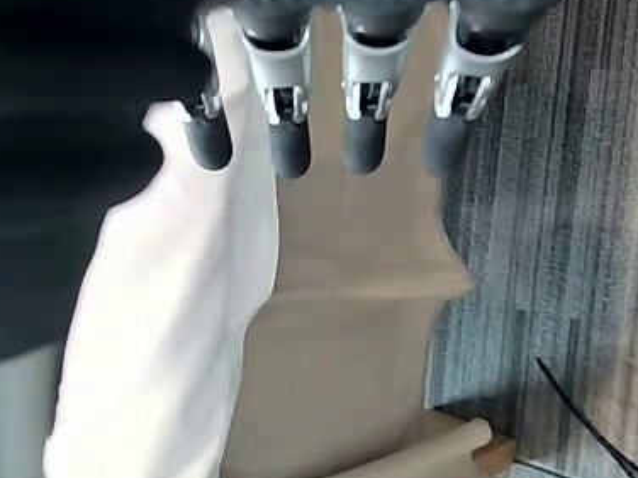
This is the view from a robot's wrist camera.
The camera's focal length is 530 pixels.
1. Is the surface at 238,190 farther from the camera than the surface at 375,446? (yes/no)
no
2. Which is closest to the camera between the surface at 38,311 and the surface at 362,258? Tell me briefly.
That's the surface at 38,311.
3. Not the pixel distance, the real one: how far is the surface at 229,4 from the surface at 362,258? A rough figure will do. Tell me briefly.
Roughly 39 cm in a straight line.
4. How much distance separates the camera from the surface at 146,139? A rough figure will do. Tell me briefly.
It's 7 cm away.
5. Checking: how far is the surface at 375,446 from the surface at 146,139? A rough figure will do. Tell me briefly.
I get 49 cm.
